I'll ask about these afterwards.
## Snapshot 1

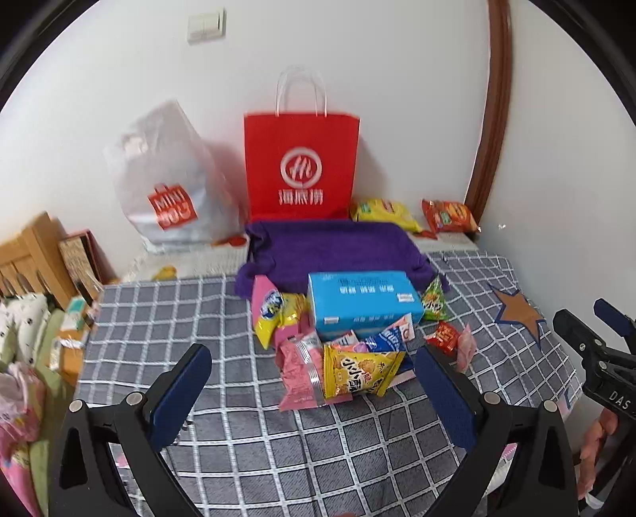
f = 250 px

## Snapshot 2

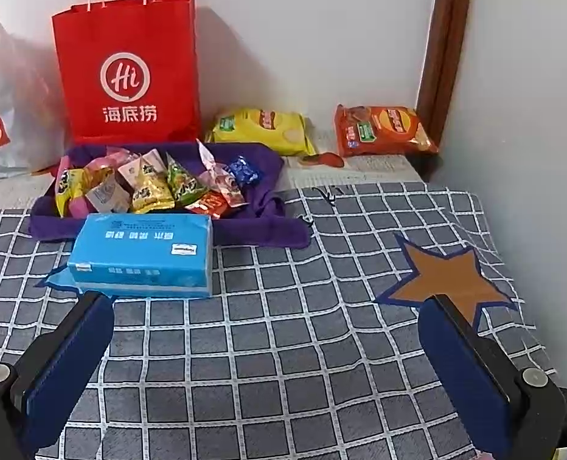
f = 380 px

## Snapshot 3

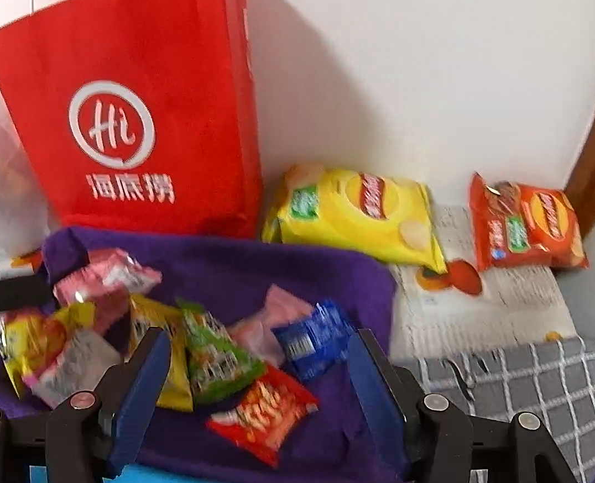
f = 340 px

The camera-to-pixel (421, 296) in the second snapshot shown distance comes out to 417 mm.
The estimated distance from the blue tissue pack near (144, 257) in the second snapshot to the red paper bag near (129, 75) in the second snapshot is 319 mm.
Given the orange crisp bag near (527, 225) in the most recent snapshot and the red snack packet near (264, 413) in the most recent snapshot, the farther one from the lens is the orange crisp bag.
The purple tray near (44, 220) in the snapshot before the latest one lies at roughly 423 mm from the camera.
